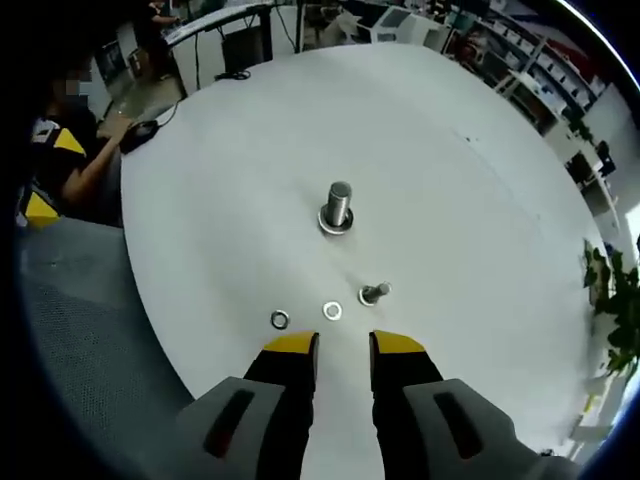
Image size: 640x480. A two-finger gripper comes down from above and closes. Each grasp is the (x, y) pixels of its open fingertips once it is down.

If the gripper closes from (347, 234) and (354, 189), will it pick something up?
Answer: Yes

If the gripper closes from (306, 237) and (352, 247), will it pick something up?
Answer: No

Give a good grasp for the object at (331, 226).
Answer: [[315, 205], [357, 214]]

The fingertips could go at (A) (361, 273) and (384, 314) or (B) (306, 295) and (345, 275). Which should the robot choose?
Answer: A

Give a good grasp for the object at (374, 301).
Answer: [[356, 304], [392, 282]]

